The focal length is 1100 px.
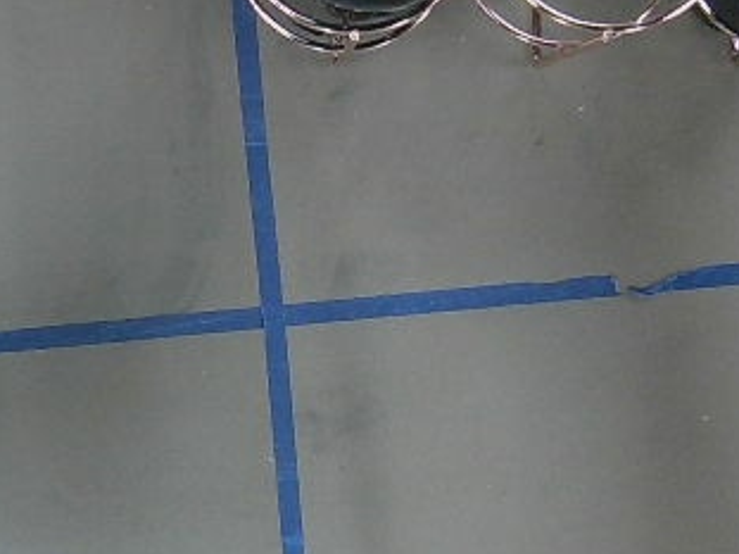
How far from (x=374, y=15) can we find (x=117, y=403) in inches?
8.59

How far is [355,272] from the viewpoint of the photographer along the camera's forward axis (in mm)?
491

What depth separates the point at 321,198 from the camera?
487 millimetres

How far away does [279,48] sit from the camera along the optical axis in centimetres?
48.0

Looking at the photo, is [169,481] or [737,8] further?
[169,481]

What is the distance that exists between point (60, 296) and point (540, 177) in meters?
0.220

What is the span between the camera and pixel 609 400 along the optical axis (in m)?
0.505

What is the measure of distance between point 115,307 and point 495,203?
176 mm

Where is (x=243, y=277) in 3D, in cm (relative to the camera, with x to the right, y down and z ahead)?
(-5.6, 0.0, 48.7)

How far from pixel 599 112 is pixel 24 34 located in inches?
10.02

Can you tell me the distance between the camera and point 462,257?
1.622 ft

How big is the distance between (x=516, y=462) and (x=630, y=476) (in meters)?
0.053

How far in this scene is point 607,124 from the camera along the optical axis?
495 mm

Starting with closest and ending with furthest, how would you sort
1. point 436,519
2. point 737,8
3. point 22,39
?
point 737,8
point 22,39
point 436,519

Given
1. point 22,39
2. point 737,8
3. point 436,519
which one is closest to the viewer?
point 737,8

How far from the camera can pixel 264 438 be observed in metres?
0.494

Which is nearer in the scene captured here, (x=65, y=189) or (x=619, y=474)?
(x=65, y=189)

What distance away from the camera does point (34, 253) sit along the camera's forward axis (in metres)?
0.479

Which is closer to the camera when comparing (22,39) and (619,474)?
(22,39)

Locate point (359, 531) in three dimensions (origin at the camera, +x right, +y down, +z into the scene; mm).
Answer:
(-4, 116, 501)

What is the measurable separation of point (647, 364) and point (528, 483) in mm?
76

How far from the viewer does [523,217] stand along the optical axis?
495mm

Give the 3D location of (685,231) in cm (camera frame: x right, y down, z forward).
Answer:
(14.0, -2.0, 50.1)
